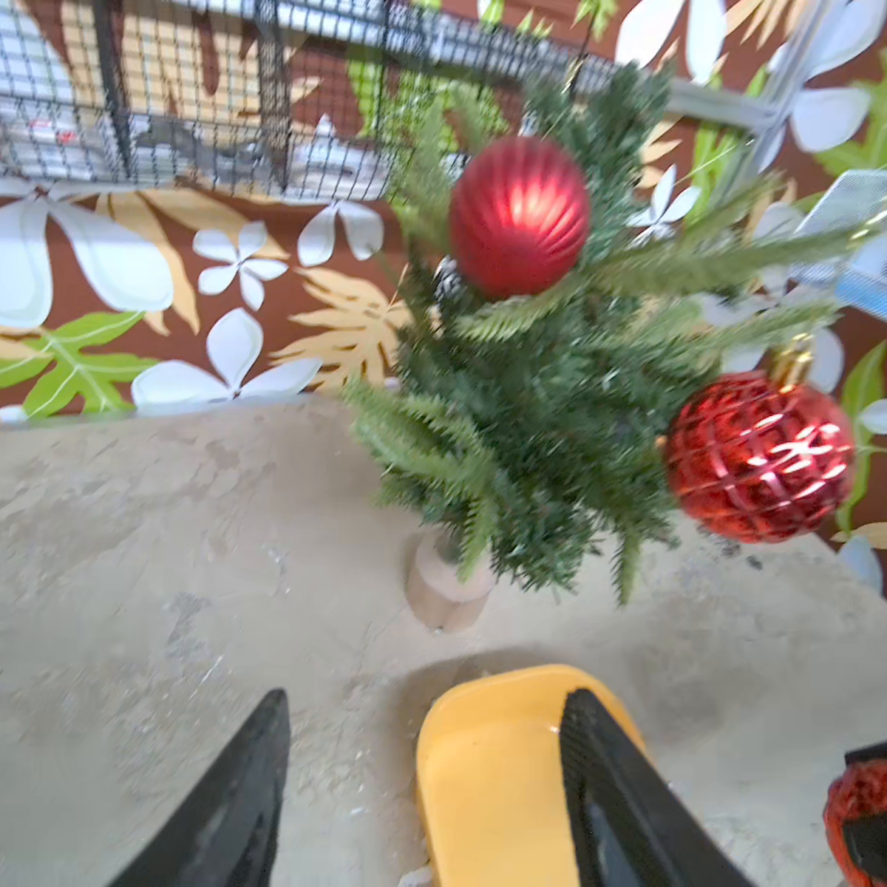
Suppose the robot spins its wrist half a turn around the camera's viewing axis. Would the lattice red bauble at pixel [758, 458] then appear left or right of the ribbed red bauble at pixel [518, 218]?
Answer:
left
If you faced the camera, which of your ears, left or right, would be nearer to the lattice red bauble at pixel [758, 458]?
Answer:
left
